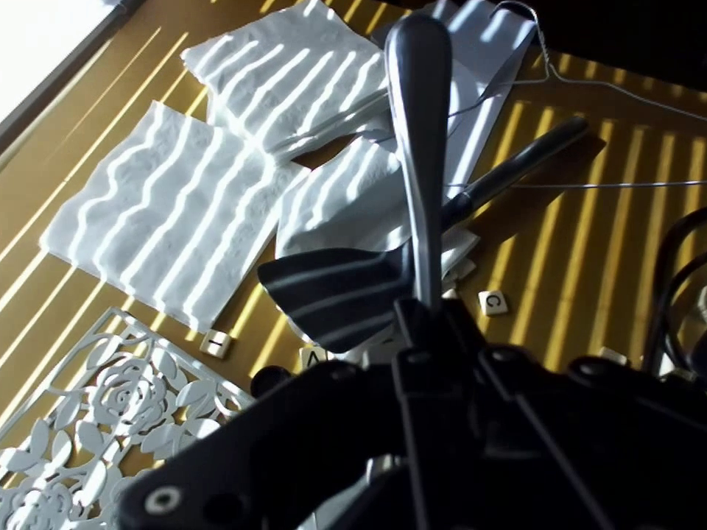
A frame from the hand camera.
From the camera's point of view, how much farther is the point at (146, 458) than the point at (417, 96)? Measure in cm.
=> 19.6 centimetres.
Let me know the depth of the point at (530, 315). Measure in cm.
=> 43.2 centimetres.
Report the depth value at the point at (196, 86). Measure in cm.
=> 52.4 centimetres.
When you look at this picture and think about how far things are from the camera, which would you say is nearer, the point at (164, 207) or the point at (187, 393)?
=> The point at (187, 393).
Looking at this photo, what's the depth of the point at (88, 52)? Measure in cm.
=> 53.6 centimetres.
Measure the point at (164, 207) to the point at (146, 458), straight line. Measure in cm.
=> 20.4 centimetres.
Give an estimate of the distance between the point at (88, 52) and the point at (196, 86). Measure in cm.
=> 12.0 centimetres.
